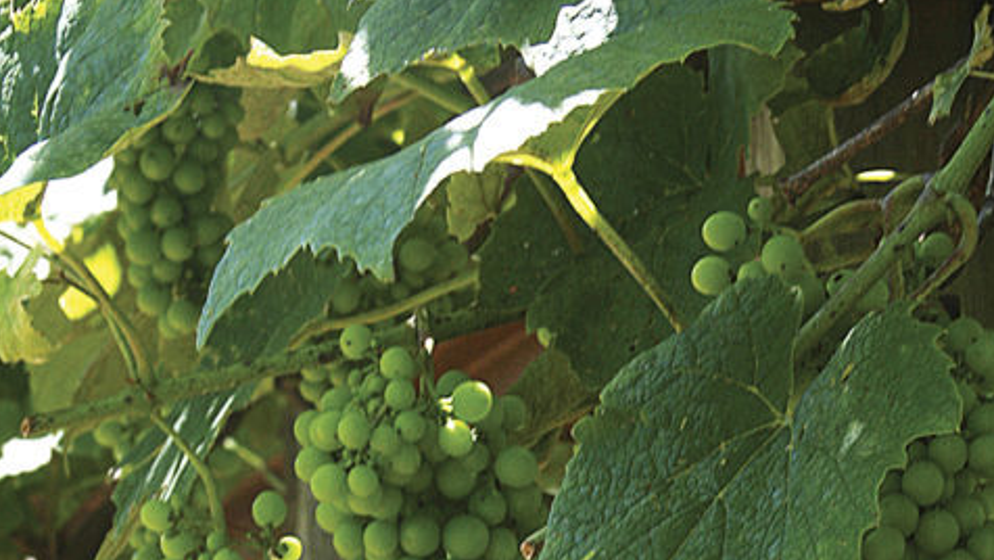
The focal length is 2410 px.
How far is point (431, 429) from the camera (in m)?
0.817
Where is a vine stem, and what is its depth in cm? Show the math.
Location: (176, 391)
Endpoints: (21, 429), (335, 350)
Span in pixels = √((335 − 21)² + (429 − 350)²) = 324 px
Actual span ≈ 12.4 cm
Distance = focal length × actual span / span in pixels = 2410 × 12.4 / 324 = 92.2 cm
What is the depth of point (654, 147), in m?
0.905
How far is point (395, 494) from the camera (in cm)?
81.1
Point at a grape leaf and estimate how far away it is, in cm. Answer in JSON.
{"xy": [727, 496], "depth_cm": 74.9}
